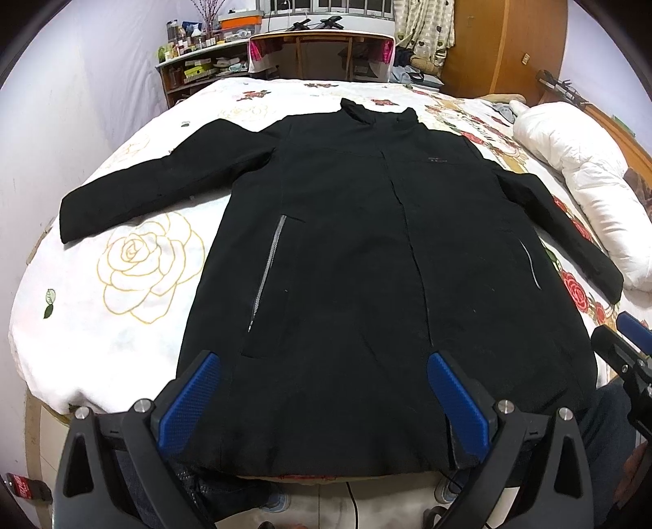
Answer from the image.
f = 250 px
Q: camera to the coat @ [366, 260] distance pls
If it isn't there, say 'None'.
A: 246 mm
